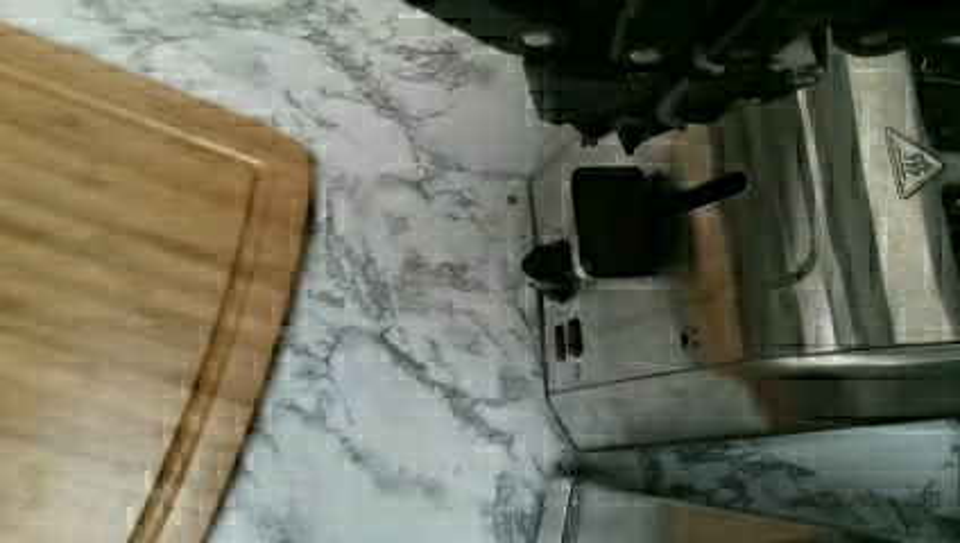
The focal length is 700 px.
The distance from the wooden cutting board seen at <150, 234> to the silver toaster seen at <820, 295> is 262 mm.
